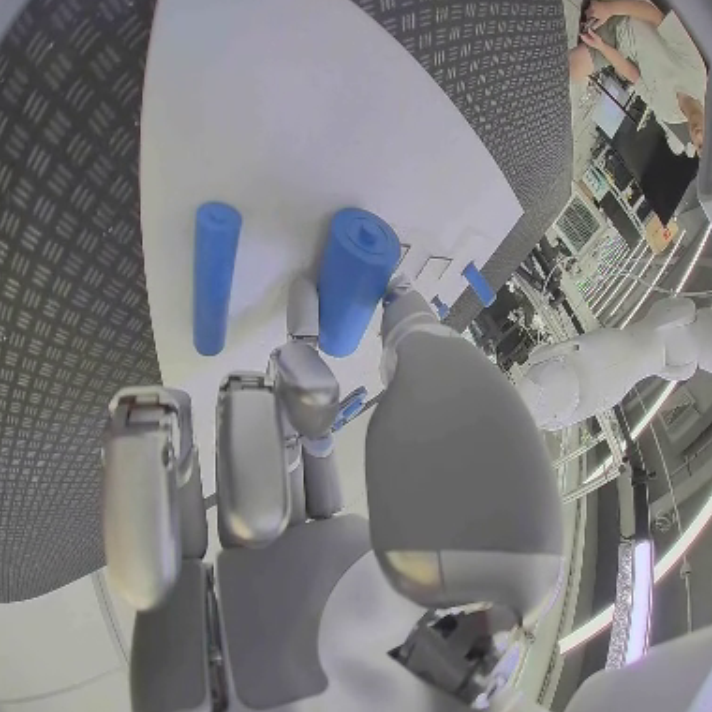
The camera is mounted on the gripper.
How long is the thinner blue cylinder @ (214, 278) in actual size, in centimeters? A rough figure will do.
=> 5 cm
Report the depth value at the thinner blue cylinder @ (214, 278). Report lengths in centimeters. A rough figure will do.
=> 8 cm
